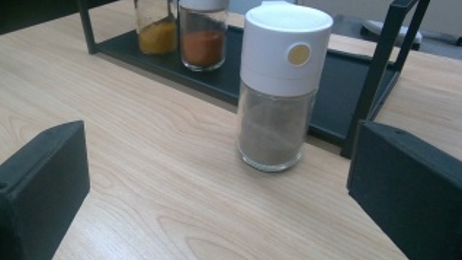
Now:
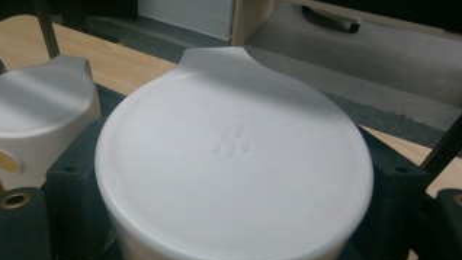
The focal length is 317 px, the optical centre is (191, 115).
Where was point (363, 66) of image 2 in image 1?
hidden
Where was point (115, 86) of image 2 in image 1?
hidden
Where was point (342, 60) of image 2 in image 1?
hidden
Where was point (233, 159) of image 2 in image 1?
out of view
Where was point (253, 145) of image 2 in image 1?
out of view
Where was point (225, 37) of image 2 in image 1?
hidden
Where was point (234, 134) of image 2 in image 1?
out of view
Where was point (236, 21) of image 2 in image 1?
hidden
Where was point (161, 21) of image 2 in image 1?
hidden
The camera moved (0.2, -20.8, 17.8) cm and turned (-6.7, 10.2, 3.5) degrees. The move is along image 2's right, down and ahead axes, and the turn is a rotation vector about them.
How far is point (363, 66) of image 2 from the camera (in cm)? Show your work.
In image 1: hidden, so can't triangulate
Depth by eye ≈ 167.7 cm
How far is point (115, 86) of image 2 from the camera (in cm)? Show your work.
In image 1: hidden, so can't triangulate
Depth by eye ≈ 39.7 cm
